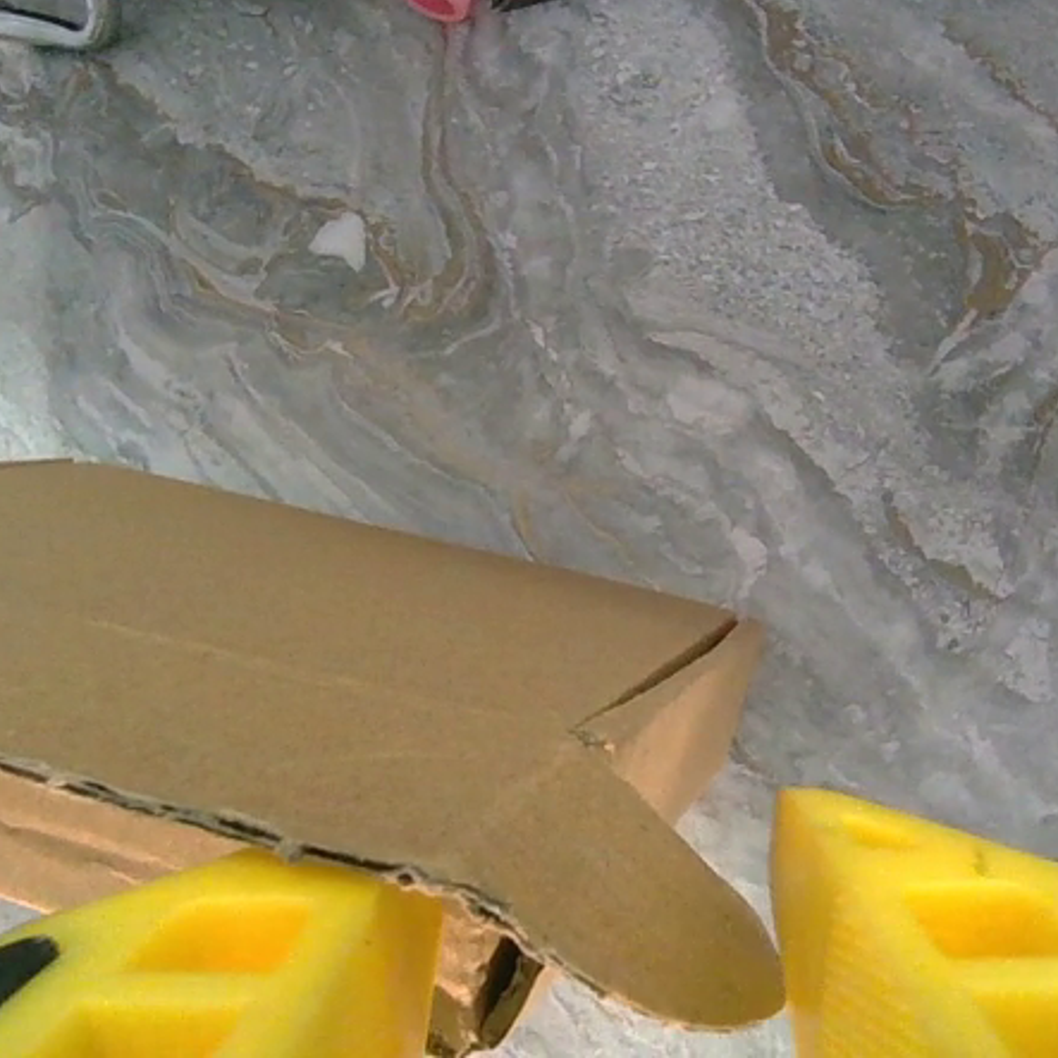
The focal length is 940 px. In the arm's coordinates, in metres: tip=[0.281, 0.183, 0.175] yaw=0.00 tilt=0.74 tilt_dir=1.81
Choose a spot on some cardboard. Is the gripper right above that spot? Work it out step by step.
Cardboard: pixel (108, 677)
Where the gripper would land: (608, 839)
Offset right in the image ~ -0.058 m
Offset up in the image ~ 0.017 m
Image right, in the arm's axes = (cos(yaw), sin(yaw)) = (cos(0.00), sin(0.00)) = (1.000, 0.000)
Image up, in the arm's axes = (-sin(yaw), cos(yaw)) = (0.000, 1.000)
Move = offset right * image right + offset up * image up = -0.058 * (1.000, 0.000) + 0.017 * (0.000, 1.000) = (-0.058, 0.017) m
Target = tip + move = (0.281, 0.183) + (-0.058, 0.017) = (0.223, 0.200) m
Distance to move = sqrt((-0.058)**2 + 0.017**2) = 0.060 m
Lined up (within 0.02 m)? 0.060 >= 0.02, so no
